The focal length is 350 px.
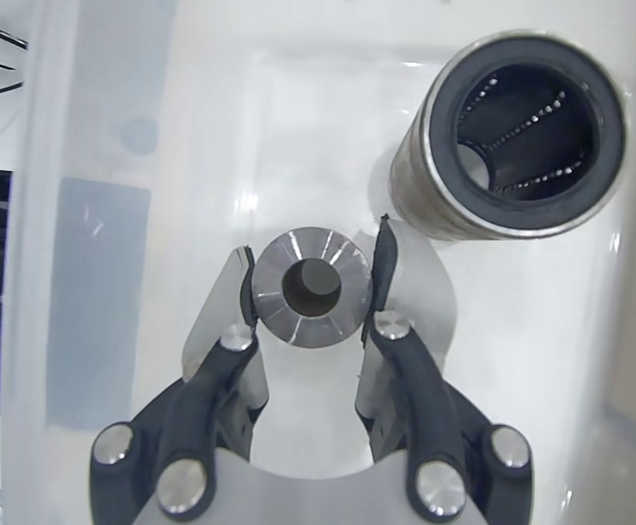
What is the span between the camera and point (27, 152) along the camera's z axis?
62 mm

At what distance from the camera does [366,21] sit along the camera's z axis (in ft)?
0.472

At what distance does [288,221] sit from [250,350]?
0.081 m

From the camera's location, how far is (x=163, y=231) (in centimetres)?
16.1

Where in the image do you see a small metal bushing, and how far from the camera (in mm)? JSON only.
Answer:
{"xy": [280, 314], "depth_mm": 106}

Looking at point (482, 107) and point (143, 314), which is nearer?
point (482, 107)

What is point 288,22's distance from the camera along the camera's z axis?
148mm

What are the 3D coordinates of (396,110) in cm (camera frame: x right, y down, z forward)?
(3.4, -6.8, 14.8)

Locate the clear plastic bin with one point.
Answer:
[43, 169]

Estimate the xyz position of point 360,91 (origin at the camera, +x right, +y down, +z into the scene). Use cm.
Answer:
(1.8, -7.6, 14.9)

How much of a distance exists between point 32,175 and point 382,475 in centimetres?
8.4

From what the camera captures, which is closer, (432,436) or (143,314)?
(432,436)

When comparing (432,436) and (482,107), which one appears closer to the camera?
(432,436)

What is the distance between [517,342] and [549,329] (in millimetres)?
15

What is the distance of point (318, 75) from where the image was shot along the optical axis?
0.150 meters

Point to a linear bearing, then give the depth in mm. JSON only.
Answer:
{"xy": [512, 143], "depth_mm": 115}

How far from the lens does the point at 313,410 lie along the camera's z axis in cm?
16.2

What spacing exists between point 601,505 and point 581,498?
1.1 centimetres

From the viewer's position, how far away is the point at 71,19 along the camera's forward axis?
0.205ft

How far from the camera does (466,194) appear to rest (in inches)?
3.19
